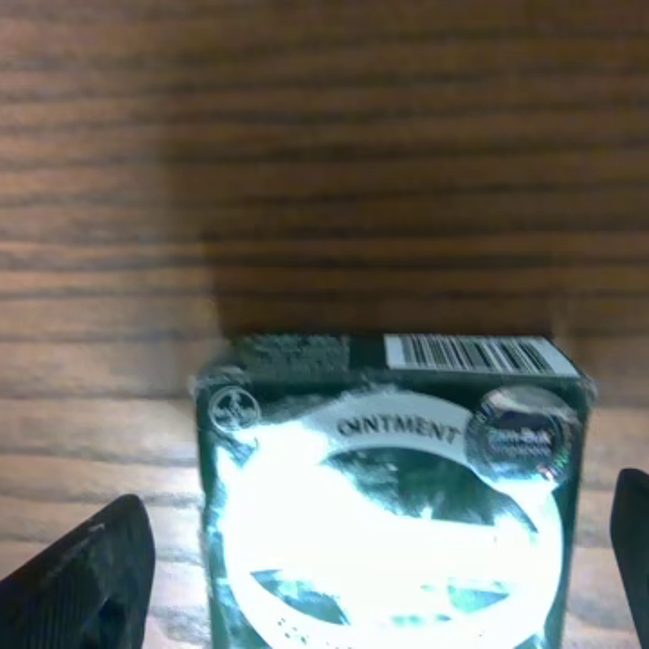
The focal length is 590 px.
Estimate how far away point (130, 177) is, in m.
0.107
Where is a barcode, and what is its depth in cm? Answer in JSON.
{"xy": [523, 354], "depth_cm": 10.4}
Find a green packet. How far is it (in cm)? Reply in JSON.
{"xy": [392, 442], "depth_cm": 9.1}
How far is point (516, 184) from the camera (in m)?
0.106
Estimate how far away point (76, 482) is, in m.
0.122
